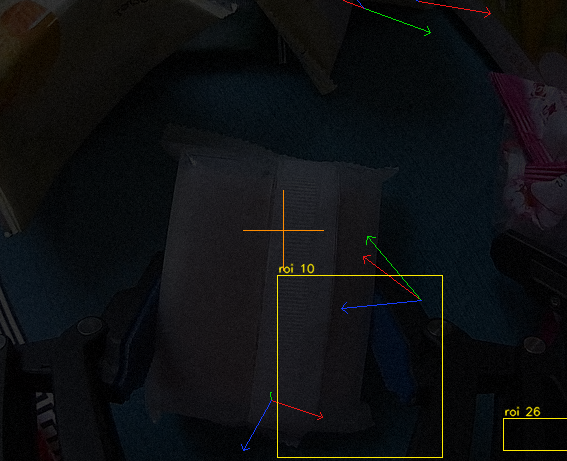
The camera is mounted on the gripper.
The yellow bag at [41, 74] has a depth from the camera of 8.3 centimeters.
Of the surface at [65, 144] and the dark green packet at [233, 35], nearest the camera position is the surface at [65, 144].
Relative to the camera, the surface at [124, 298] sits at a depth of 8.8 centimeters.
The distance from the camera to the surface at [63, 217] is 12.2 centimeters.
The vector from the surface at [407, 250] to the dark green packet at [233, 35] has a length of 12.2 centimeters.
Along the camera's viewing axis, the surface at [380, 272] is 10.7 centimeters out.
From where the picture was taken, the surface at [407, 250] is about 13.5 centimeters away.
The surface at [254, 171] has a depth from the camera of 9.8 centimeters.
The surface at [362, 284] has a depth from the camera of 10.0 centimeters.
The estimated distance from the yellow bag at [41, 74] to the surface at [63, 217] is 6.0 centimeters.
